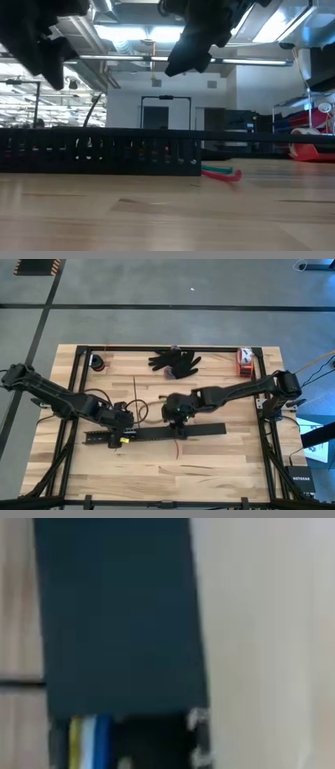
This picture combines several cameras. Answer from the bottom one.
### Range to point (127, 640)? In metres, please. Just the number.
0.171

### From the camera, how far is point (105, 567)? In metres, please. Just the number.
0.175

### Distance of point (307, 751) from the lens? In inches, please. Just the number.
8.9

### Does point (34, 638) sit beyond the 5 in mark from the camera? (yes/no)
Yes

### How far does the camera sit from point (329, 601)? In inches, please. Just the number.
9.5

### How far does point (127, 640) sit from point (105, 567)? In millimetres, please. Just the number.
24

